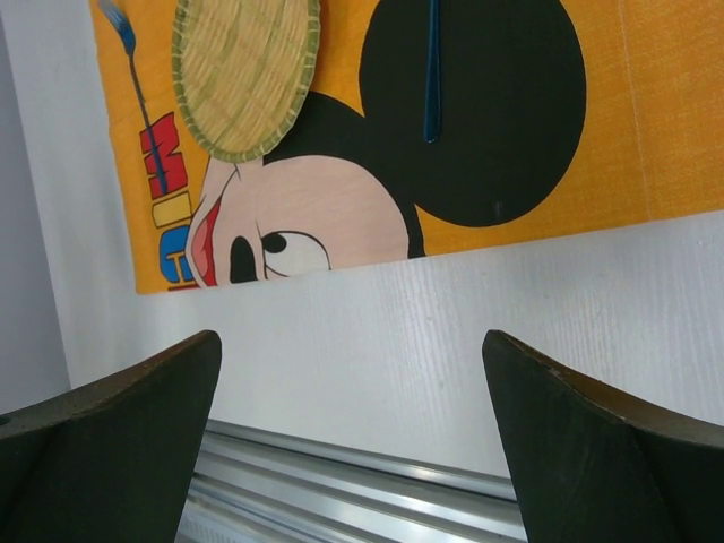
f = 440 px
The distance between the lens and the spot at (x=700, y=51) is 19.2 centimeters.
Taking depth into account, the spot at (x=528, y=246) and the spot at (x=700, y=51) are 11.3 centimeters apart.
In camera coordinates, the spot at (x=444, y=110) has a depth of 26.6 centimeters.
